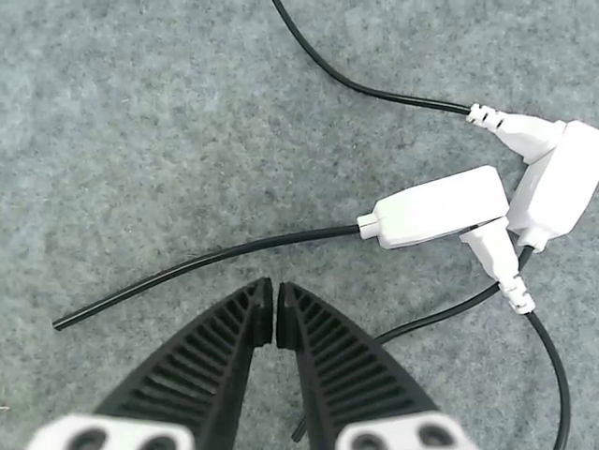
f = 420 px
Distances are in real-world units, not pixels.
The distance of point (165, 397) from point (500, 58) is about 8.1 inches.
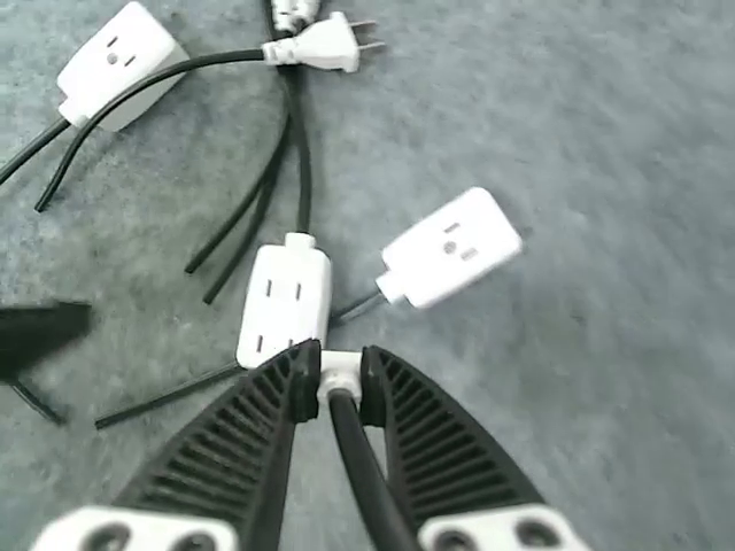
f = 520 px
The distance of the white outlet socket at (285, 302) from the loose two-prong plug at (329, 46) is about 4.6 inches.
